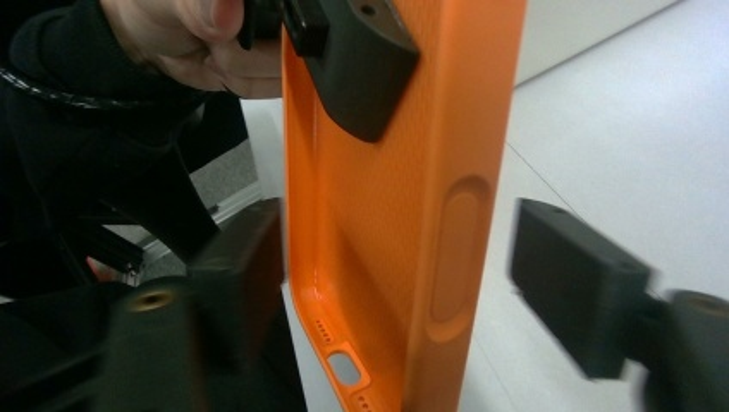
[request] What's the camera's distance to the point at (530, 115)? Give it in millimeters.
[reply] I'd say 284 millimeters.
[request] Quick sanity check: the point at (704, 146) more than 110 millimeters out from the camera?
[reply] yes
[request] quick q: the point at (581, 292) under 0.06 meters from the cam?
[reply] no
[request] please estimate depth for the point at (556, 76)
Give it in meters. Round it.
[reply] About 0.30 meters.
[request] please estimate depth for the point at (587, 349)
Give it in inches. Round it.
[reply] Depth: 3 inches.
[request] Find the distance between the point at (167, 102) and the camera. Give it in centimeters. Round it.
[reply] The depth is 22 centimeters.
